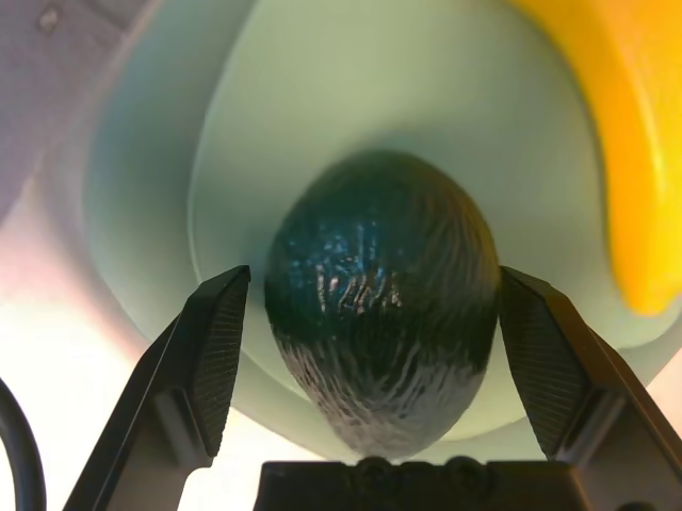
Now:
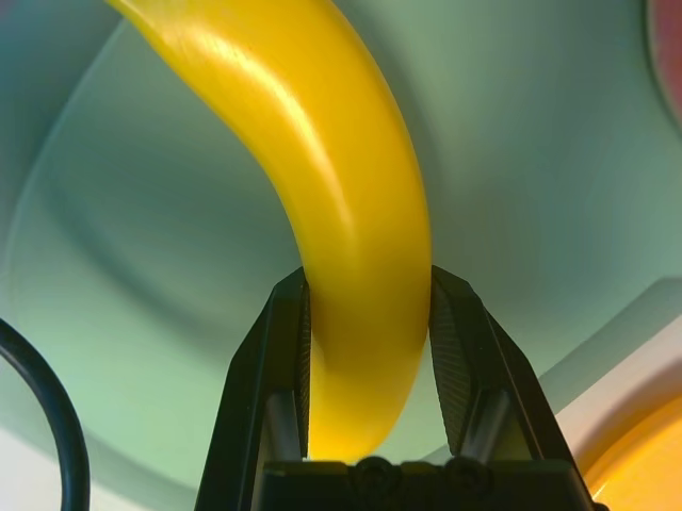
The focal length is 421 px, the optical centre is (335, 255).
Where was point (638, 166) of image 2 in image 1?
out of view
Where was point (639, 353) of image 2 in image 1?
out of view
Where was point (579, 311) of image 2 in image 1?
out of view
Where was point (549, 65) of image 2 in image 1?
out of view
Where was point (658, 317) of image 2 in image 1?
out of view
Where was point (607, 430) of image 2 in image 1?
out of view
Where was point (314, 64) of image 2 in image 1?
out of view
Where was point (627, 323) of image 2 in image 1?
out of view
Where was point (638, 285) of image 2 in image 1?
out of view
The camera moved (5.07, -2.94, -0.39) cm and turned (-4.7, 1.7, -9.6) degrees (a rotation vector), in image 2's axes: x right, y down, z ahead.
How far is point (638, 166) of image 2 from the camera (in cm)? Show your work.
In image 1: out of view, so can't triangulate
Estimated depth ≈ 14.3 cm
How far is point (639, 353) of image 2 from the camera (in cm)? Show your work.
In image 1: out of view, so can't triangulate
Estimated depth ≈ 16.7 cm
